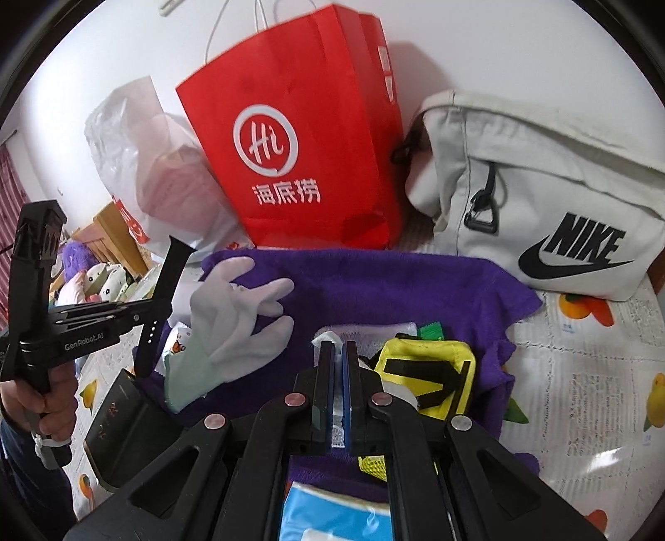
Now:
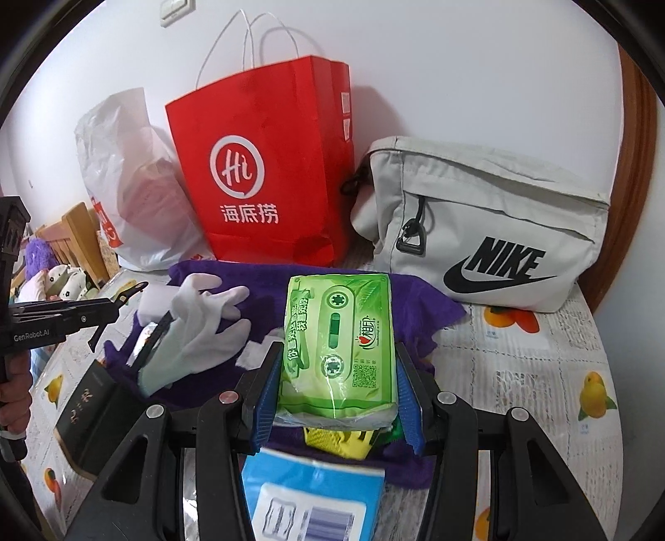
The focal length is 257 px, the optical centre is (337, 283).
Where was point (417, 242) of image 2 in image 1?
[488, 218]
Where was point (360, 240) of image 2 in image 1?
[417, 217]
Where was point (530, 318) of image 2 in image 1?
[604, 309]
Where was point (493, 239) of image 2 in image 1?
[575, 216]
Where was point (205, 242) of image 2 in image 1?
[241, 228]
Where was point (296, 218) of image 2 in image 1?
[342, 194]
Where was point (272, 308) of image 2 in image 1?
[320, 303]
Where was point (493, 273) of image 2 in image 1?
[573, 256]
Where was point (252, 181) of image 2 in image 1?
[285, 155]
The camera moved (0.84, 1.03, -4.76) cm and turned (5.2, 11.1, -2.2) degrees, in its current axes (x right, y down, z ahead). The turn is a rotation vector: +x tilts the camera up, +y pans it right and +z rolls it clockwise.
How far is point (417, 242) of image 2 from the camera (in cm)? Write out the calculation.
In image 1: (488, 218)
Lens distortion: too large to triangulate
Depth ≈ 26.6 cm
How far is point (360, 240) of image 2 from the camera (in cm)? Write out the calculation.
In image 1: (417, 217)
Lens distortion: small
Without the rotation = (417, 217) rotated by (-5.2, -11.1, 2.2) degrees = (366, 246)
Parallax in x = 366 − 360 = 6 px, too small to triangulate
Depth ≈ 39.3 cm
